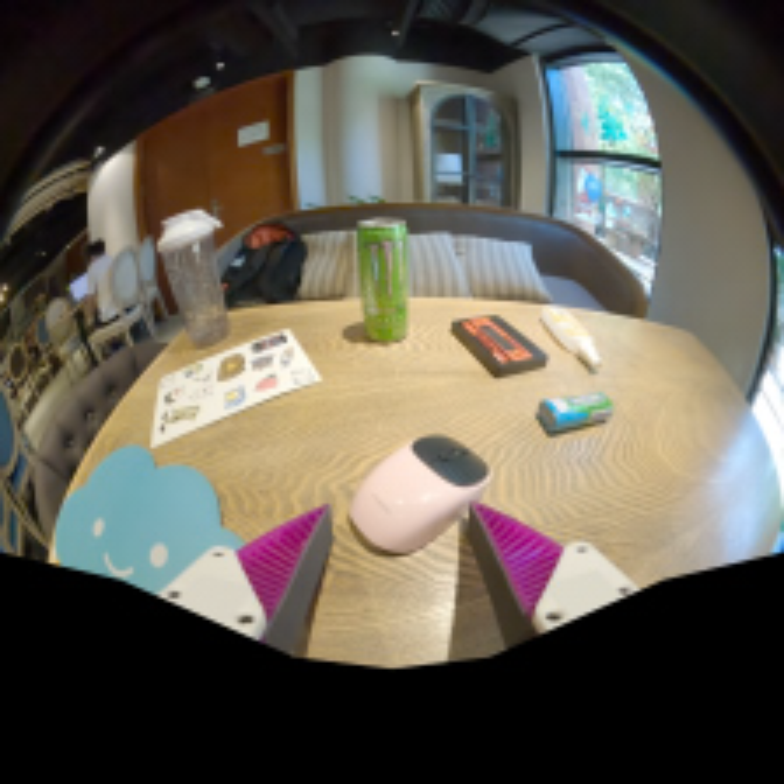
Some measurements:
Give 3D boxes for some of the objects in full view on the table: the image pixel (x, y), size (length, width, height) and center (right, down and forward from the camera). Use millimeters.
- pink computer mouse: [425, 484], [94, 57, 33], [20, 69, 198] mm

